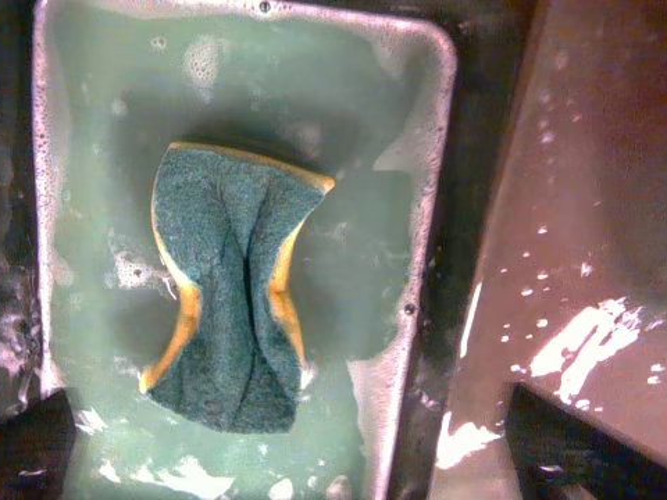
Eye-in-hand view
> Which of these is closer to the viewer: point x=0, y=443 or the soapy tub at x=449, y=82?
point x=0, y=443
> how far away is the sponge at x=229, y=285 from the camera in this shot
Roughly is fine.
7 inches
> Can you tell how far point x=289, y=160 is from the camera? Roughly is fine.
8 inches
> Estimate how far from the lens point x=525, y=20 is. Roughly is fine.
8 inches
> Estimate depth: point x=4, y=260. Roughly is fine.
7 inches
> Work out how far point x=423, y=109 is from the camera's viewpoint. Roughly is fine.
8 inches
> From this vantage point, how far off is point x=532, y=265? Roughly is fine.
9 inches
